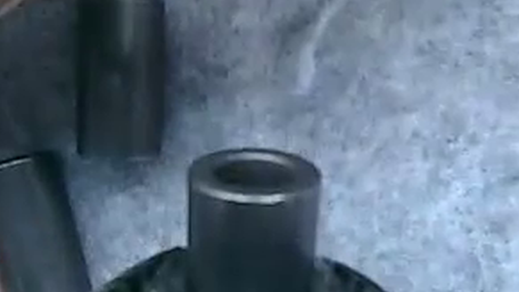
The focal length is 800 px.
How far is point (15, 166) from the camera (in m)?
0.172
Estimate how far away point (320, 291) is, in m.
0.118
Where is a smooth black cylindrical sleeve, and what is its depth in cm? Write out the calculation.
Position in the image: (254, 196)
Edge pixels: (190, 282), (313, 285)
Apparent span = sqrt((313 - 190)^2 + (285 - 282)^2) = 123 px
Actual span ≈ 1.8 cm
Depth = focal length * actual span / apparent span = 800 * 1.8 / 123 = 11.7 cm
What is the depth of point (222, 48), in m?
0.177
